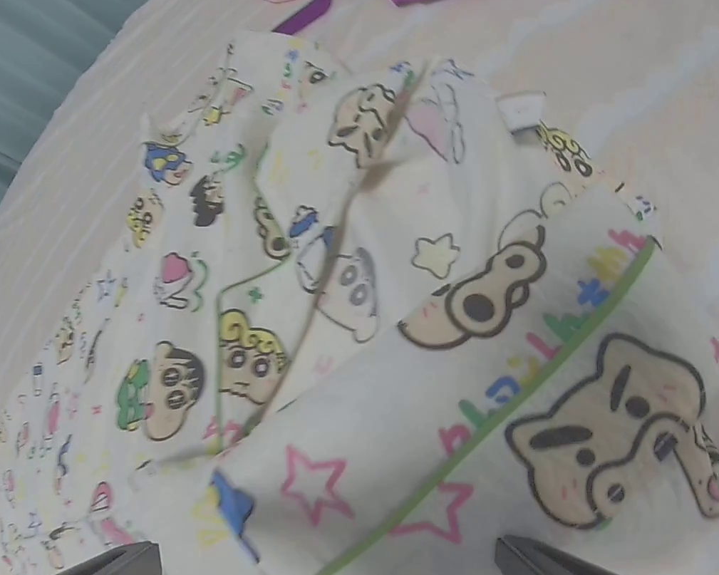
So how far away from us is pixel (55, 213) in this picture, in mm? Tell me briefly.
About 452 millimeters.
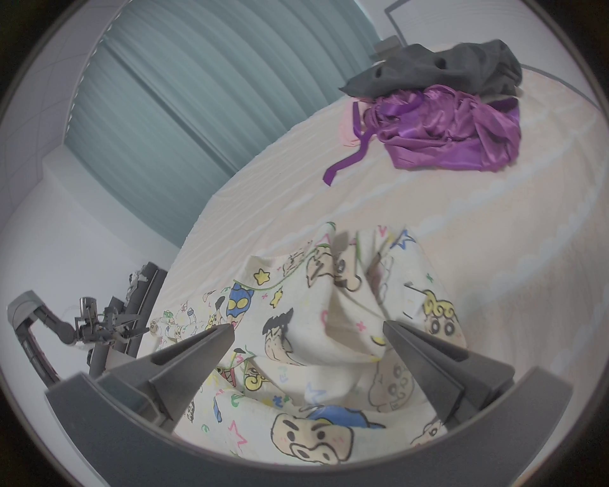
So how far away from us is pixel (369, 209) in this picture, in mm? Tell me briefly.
About 179 millimeters.
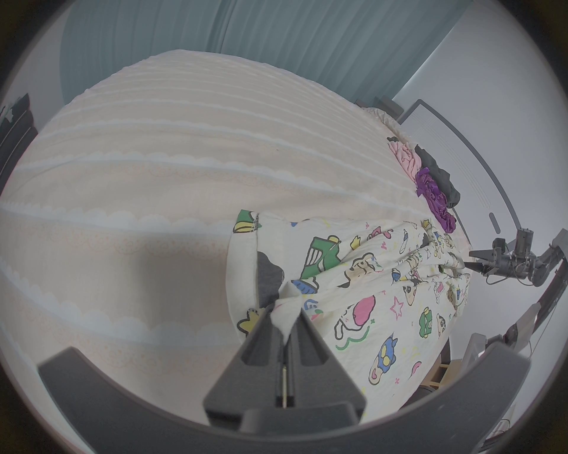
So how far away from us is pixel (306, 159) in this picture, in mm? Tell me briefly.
About 218 millimeters.
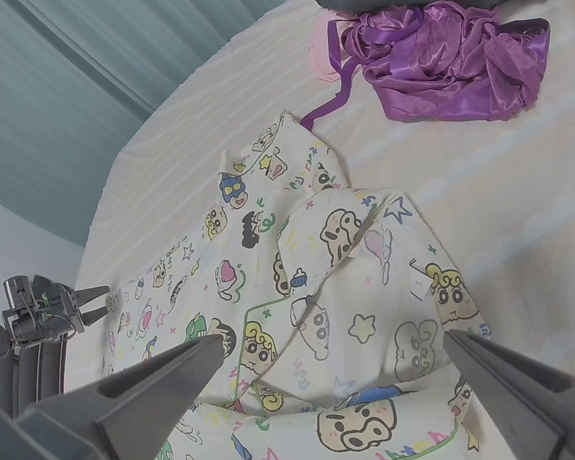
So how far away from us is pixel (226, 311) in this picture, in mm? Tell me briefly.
About 253 millimeters.
